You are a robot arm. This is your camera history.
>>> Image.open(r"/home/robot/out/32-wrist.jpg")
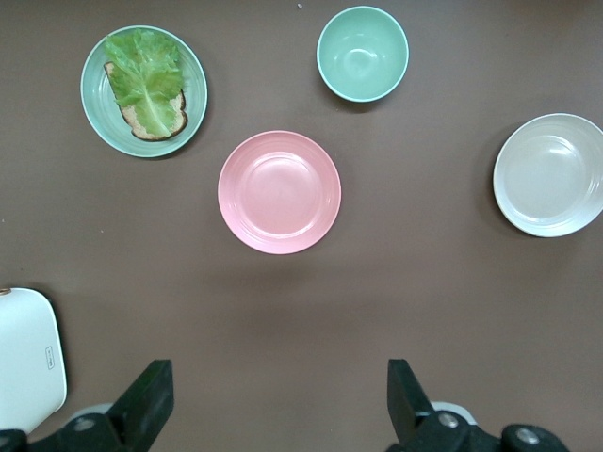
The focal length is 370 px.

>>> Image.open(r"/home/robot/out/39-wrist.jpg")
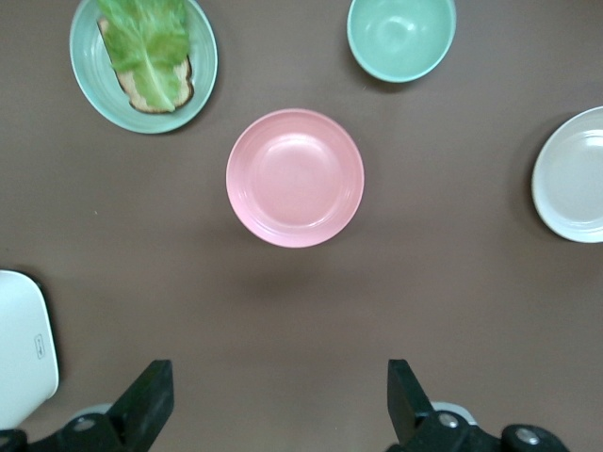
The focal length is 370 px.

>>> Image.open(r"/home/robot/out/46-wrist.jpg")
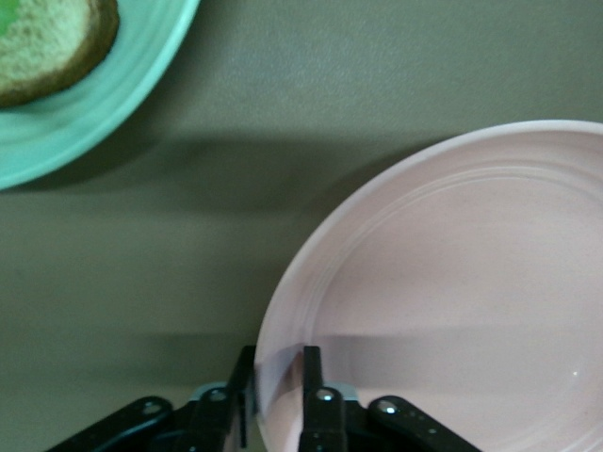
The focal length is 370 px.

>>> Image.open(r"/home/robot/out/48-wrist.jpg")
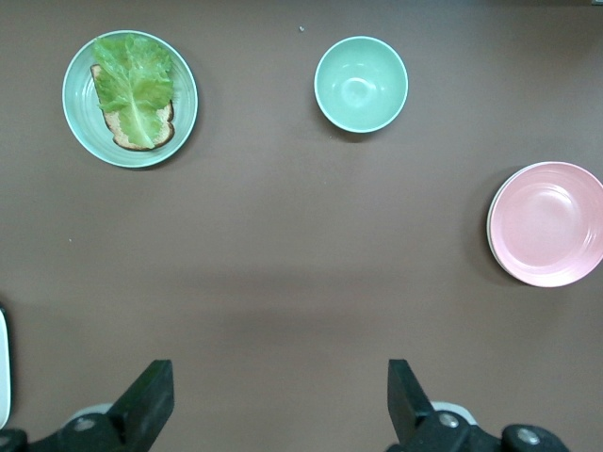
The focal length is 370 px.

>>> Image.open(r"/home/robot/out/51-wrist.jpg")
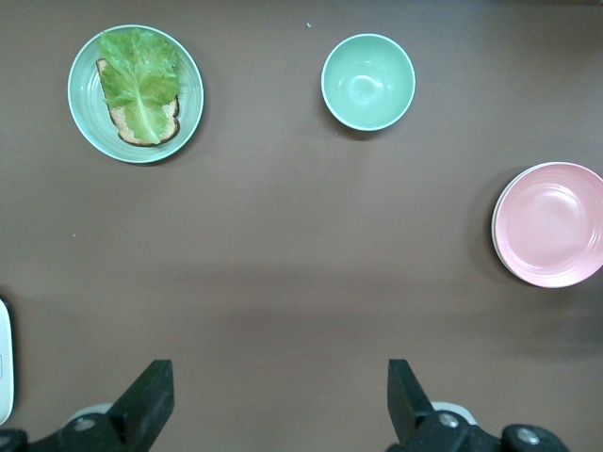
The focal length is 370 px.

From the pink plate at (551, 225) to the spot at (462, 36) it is 33.3 cm.
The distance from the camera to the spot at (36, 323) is 59.4 cm.
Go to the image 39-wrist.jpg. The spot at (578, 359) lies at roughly 60.6 cm from the camera.
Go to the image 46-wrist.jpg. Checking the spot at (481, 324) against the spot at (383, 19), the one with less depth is the spot at (383, 19).
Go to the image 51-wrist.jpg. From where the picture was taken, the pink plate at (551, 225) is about 58.7 cm away.
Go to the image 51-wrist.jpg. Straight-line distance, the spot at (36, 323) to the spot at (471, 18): 84.9 cm.
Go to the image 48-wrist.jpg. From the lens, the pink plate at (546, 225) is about 58.8 cm away.
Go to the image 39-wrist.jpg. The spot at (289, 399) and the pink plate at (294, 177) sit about 38.0 cm from each other.
